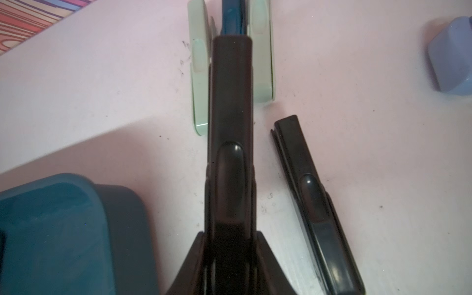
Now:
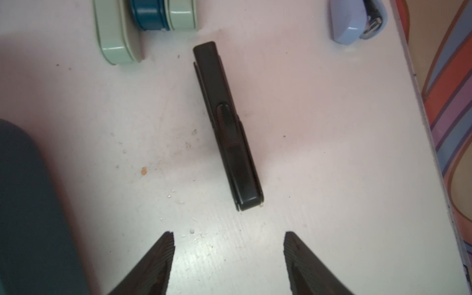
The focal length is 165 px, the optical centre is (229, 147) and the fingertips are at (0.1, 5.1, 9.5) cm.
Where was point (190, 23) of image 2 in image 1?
[269, 97]
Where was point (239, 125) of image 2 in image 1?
[327, 200]
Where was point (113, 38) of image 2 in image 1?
[204, 117]
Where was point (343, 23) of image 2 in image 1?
[454, 75]
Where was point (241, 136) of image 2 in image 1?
[331, 214]
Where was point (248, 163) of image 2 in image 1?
[342, 248]
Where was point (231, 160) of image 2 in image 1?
[321, 241]
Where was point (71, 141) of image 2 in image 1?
[163, 198]
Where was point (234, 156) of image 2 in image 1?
[324, 238]
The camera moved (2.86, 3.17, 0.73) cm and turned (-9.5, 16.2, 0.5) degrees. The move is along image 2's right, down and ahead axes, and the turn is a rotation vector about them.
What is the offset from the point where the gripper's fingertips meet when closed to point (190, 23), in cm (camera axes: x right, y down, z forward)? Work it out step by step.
Same point in image 1: (269, 97)
Lens distortion: small, but non-square pixels can throw off triangulation
Estimated depth: about 15.1 cm
Right of the camera: about -3.5 cm
Down from the camera: about -10.5 cm
From the fingertips = (right, down, depth) - fingertips = (-3.5, -10.5, 15.1) - (0.1, 5.1, 9.5) = (-3.6, -15.6, 5.6) cm
Is that point where the fingertips would close? no
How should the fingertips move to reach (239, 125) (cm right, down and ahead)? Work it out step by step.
Same point in image 1: (327, 200)
Lens distortion: small, but non-square pixels can throw off triangulation
Estimated depth: about 14.4 cm
Right of the camera: about 0.9 cm
Down from the camera: about -1.7 cm
From the fingertips = (right, down, depth) - fingertips = (0.9, -1.7, 14.4) - (0.1, 5.1, 9.5) = (0.8, -6.8, 4.9) cm
Is that point where the fingertips would close? no
